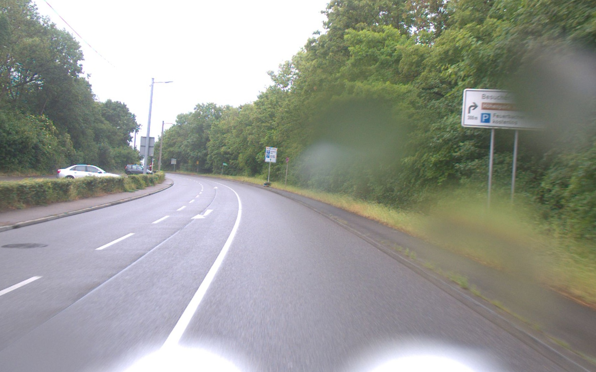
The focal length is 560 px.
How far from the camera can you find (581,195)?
11392 mm

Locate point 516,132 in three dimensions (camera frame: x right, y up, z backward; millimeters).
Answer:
(7362, 1710, -18830)

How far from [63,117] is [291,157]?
3565cm

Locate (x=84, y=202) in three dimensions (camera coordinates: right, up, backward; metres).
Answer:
(-9.19, -0.66, -24.09)

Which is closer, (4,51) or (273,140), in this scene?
(4,51)

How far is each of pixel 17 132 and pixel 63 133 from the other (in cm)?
2479

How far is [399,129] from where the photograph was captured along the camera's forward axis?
23.4 m

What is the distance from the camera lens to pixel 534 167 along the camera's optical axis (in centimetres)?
1591

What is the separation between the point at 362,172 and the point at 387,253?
19637 millimetres

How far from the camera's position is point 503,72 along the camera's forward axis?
18.3m

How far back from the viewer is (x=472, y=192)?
18.2 metres

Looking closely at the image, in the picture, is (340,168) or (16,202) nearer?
(16,202)

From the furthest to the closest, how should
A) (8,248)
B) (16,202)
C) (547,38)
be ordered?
(16,202)
(547,38)
(8,248)

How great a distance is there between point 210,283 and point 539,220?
8501 millimetres

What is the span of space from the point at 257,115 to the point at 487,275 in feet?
226

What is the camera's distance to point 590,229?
10.6 metres

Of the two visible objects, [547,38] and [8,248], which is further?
[547,38]

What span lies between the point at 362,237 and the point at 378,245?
66.0 inches

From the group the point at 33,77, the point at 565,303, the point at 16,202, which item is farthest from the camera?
the point at 33,77

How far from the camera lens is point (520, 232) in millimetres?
12346

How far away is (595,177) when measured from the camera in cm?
1132

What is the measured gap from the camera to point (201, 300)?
6.88 meters

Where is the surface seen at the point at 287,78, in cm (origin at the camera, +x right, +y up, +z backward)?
(-121, 1227, -6644)
